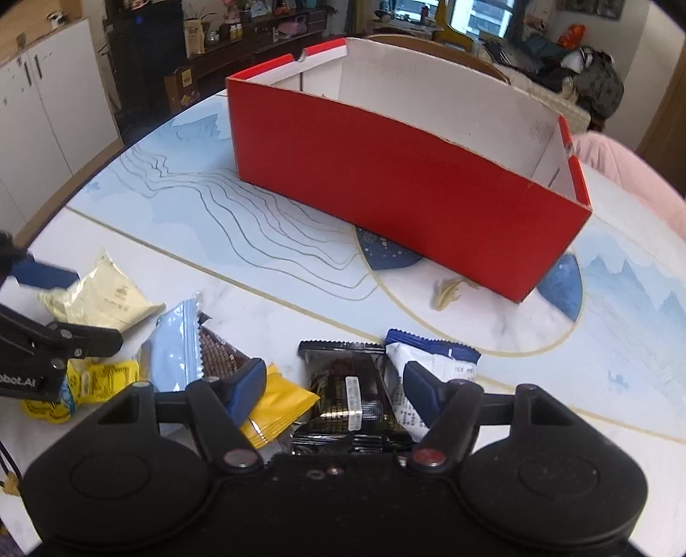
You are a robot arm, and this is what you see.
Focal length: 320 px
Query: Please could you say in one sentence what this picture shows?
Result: A close view over a black gripper shows colourful wrapped packets on a decorated table in front of an open red box.
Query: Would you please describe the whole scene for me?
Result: Several small wrapped packets in assorted colours lie on a table with a blue and white landscape design, near black gripper parts at the bottom and left of the view. Behind them is an open red box with a white interior. The background shows a room with white cabinets, dark furniture and a window.
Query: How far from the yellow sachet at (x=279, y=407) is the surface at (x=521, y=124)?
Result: About 37.7 centimeters
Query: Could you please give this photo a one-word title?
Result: Packets
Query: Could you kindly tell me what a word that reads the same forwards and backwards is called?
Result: A palindrome
